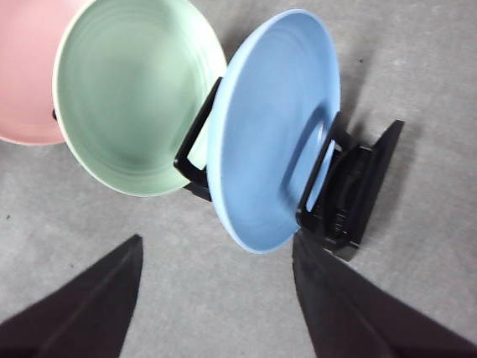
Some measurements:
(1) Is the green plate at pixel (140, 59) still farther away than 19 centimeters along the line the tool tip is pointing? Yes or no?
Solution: Yes
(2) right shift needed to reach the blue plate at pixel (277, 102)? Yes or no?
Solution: Yes
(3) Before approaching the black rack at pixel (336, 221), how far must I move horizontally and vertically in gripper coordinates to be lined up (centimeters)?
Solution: Right 11.7 centimeters, down 12.1 centimeters
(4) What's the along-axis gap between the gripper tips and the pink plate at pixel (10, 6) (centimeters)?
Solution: 33.8 centimeters
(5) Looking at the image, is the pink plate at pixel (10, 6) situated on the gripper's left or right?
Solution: Left
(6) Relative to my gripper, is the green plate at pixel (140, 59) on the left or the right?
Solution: Left
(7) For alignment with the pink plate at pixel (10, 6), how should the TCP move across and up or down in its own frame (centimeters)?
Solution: Left 22.2 centimeters, up 7.4 centimeters
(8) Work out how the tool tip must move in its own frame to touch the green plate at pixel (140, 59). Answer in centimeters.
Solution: Left 7.5 centimeters, up 2.5 centimeters, forward 28.0 centimeters
